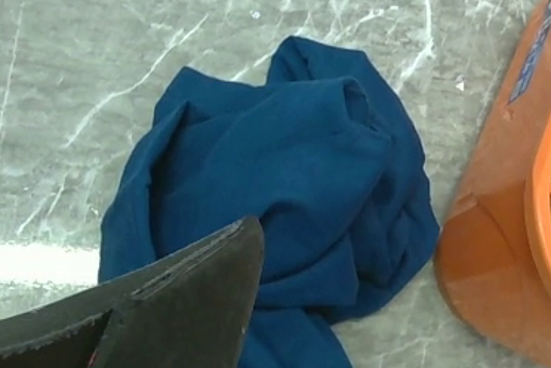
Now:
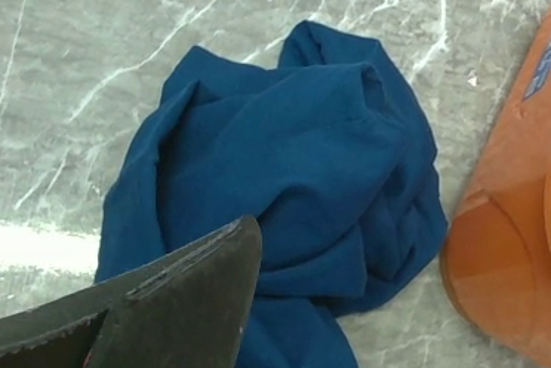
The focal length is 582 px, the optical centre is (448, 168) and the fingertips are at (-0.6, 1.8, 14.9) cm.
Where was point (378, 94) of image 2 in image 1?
[362, 106]
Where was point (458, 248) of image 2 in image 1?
[450, 251]
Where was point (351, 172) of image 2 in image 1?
[338, 184]
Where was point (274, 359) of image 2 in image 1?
out of view
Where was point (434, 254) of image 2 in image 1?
[427, 258]
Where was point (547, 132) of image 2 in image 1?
[534, 133]
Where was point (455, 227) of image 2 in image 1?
[447, 231]
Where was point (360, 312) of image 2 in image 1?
[357, 317]
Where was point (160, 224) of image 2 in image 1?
[153, 243]
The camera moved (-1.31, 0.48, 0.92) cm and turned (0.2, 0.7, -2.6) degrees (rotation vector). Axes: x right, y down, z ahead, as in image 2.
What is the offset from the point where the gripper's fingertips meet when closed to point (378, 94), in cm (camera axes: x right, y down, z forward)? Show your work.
Same point in image 1: (362, 106)
Lens distortion: small
With the camera's turn undone = (362, 106) rotated by (-0.2, -0.7, 2.6) degrees = (358, 104)
Shift in x = 358 - 378 = -20 px
Pixels from centre = 358 - 448 = -90 px
Depth = (focal length * move right - pixels from centre * move ahead) / shift = (582 * (-1.31) - (-90) * 0.92) / (-20) = (-762.42 - (-82.8)) / (-20) = -679.62 / (-20) = 34.0 cm
Right of the camera = (x - centre x) * depth / focal length = (378 - 448) * 34.0 / 582 = -4.1 cm
Down from the camera = (y - centre y) * depth / focal length = (94 - 168) * 34.0 / 582 = -4.3 cm
From the fingertips = (right, down, depth) - fingertips = (-4.1, -4.3, 34.0) - (-0.6, 1.8, 14.9) = (-3.5, -6.1, 19.1) cm
Is that point where the fingertips would close? no
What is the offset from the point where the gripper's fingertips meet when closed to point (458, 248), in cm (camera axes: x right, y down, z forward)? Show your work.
Same point in image 1: (450, 251)
Lens distortion: small
With the camera's turn undone = (450, 251) rotated by (-0.2, -0.7, 2.6) degrees = (439, 253)
Shift in x = 439 - 458 = -19 px
Pixels from centre = 439 - 448 = -9 px
Depth = (focal length * move right - pixels from centre * move ahead) / shift = (582 * (-1.31) - (-9) * 0.92) / (-19) = (-762.42 - (-8.28)) / (-19) = -754.14 / (-19) = 39.7 cm
Right of the camera = (x - centre x) * depth / focal length = (458 - 448) * 39.7 / 582 = 0.7 cm
Down from the camera = (y - centre y) * depth / focal length = (248 - 168) * 39.7 / 582 = 5.5 cm
From the fingertips = (right, down, depth) - fingertips = (0.7, 5.5, 39.7) - (-0.6, 1.8, 14.9) = (1.3, 3.7, 24.8) cm
Is that point where the fingertips would close? no
